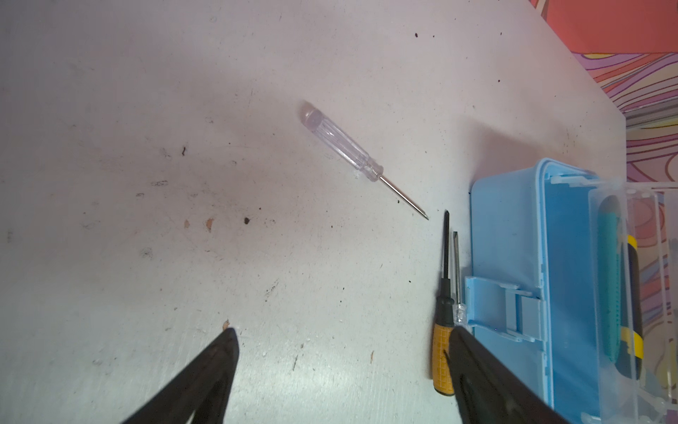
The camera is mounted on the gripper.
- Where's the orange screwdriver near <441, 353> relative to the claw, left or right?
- right
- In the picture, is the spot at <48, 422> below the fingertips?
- yep
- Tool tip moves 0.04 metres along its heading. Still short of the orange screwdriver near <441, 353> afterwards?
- yep
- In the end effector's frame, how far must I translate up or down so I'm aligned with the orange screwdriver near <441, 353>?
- down by 0.125 metres
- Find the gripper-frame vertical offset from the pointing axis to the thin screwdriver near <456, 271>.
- down by 0.082 metres
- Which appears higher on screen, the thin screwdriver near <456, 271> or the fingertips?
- the thin screwdriver near <456, 271>
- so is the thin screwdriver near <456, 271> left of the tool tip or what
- nope
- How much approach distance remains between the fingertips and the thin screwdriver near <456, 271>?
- 0.135 metres
